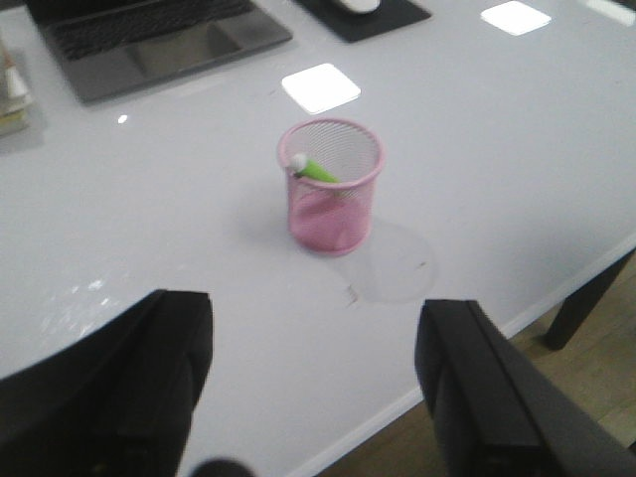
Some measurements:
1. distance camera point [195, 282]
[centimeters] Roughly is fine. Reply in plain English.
The camera sees point [195, 282] at a depth of 44 cm.
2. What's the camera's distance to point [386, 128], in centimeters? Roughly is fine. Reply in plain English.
In this image, the depth of point [386, 128] is roughly 58 cm.
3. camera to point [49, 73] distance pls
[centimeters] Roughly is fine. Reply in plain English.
In camera coordinates, point [49, 73] has a depth of 64 cm.
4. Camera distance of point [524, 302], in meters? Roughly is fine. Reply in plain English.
The estimated depth of point [524, 302] from the camera is 0.43 m.
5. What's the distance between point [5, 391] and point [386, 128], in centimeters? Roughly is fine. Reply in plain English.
The 3D distance between point [5, 391] and point [386, 128] comes to 54 cm.
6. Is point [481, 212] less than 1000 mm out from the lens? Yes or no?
Yes.
